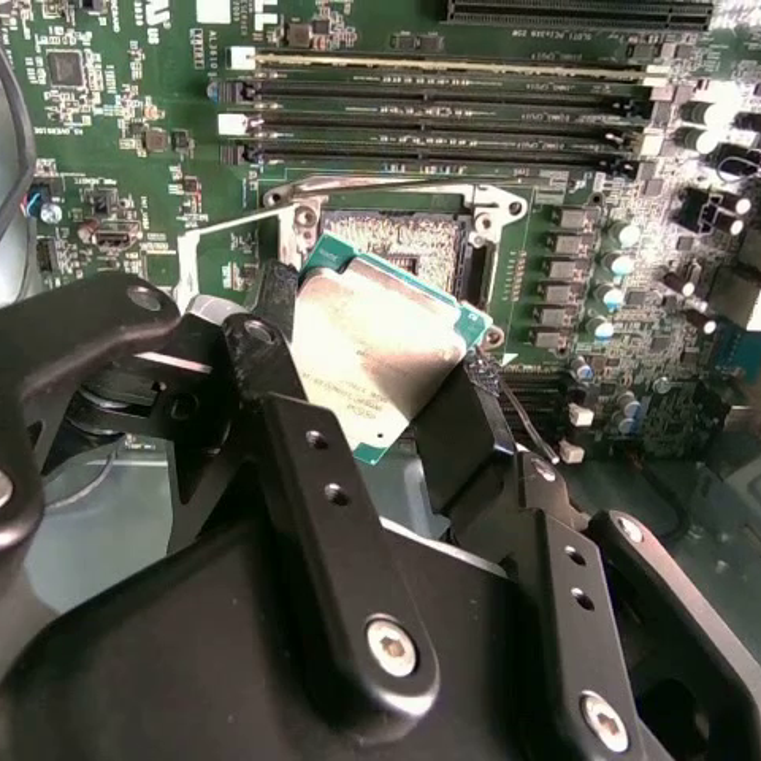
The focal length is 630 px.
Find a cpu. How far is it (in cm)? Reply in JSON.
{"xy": [384, 341], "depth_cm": 14.5}
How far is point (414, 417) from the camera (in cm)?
15.6
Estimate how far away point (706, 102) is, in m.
0.226
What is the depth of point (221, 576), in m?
0.071
